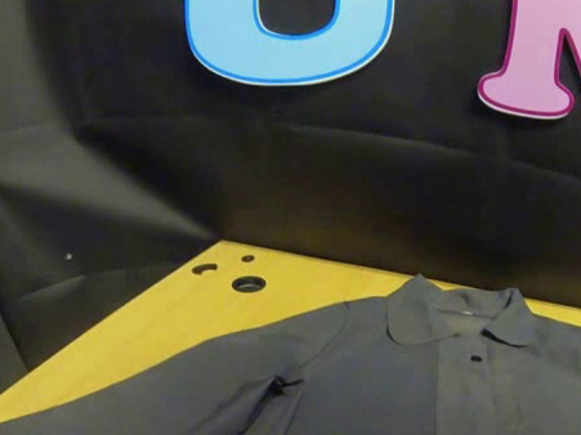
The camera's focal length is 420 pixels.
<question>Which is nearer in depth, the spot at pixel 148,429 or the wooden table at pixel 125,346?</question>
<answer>the spot at pixel 148,429</answer>
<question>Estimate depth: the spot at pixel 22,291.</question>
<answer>682 millimetres</answer>
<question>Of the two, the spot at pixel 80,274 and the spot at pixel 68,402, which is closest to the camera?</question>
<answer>the spot at pixel 68,402</answer>
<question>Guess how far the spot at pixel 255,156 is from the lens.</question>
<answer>635 millimetres</answer>
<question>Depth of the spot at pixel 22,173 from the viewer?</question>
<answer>676 millimetres</answer>
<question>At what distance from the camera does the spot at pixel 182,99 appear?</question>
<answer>624 millimetres</answer>
